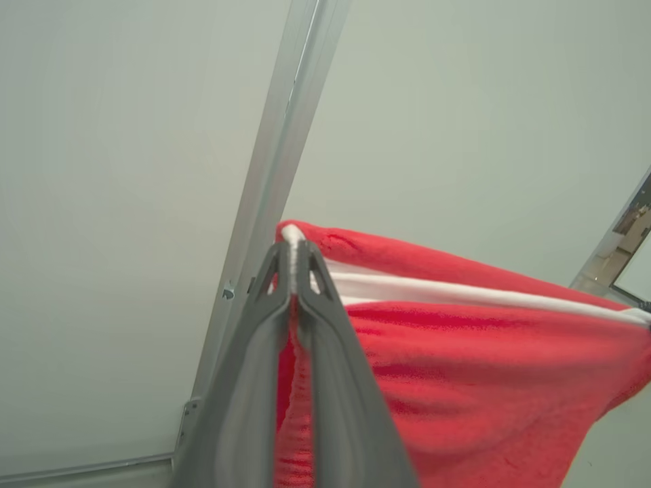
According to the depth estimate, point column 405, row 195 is 55 centimeters from the camera.
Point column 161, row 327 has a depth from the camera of 47 centimeters.
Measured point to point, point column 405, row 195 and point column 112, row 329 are 49 centimeters apart.
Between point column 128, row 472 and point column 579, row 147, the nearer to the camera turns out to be point column 128, row 472.
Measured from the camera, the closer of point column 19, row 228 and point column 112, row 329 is point column 19, row 228.
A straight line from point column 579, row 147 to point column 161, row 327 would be 83 centimeters long.
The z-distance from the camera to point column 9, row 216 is 32 centimeters.
